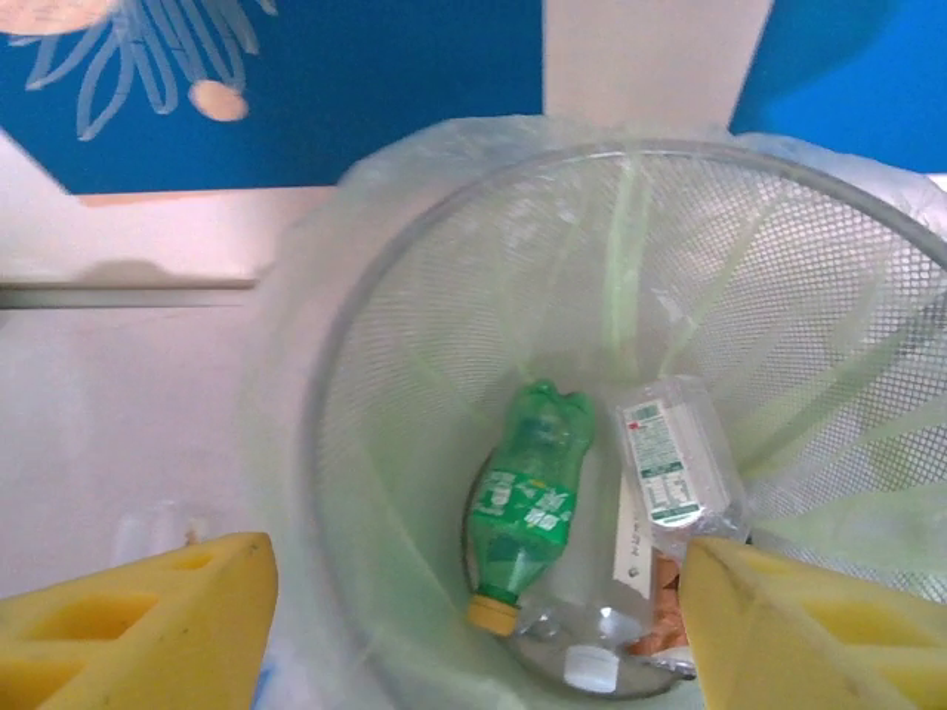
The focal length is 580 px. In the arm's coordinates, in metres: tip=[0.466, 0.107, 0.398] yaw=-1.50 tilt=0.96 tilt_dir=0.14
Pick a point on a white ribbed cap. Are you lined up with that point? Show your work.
White ribbed cap: at (589, 664)
Spot straight below the gripper: (524, 637)
Error right in the image ≈ 0.039 m
Error up in the image ≈ -0.016 m
Image right, in the arm's axes = (cos(yaw), sin(yaw)) = (cos(-1.50), sin(-1.50)) = (0.071, -0.997)
Image up, in the arm's axes = (-sin(yaw), cos(yaw)) = (0.997, 0.071)
Move = error right × image right + error up × image up = 0.039 × (0.071, -0.997) + (-0.016) × (0.997, 0.071) = (-0.013, -0.040) m
Goal = tip + move = (0.466, 0.107) + (-0.013, -0.040) = (0.453, 0.067) m
Length of the move = √((-0.013)² + (-0.040)²) = 0.042 m
Lined up (within 0.02 m)? 0.042 ≥ 0.02, so no
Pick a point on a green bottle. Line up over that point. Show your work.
Green bottle: at (524, 499)
Spot straight below the gripper: (524, 637)
Error right in the image ≈ 0.003 m
Error up in the image ≈ 0.073 m
Image right, in the arm's axes = (cos(yaw), sin(yaw)) = (cos(-1.50), sin(-1.50)) = (0.071, -0.997)
Image up, in the arm's axes = (-sin(yaw), cos(yaw)) = (0.997, 0.071)
Move = error right × image right + error up × image up = 0.003 × (0.071, -0.997) + 0.073 × (0.997, 0.071) = (0.073, 0.002) m
Goal = tip + move = (0.466, 0.107) + (0.073, 0.002) = (0.539, 0.109) m
Length of the move = √(0.073² + 0.002²) = 0.073 m
Already lined up (within 0.02 m)? 0.073 ≥ 0.02, so no
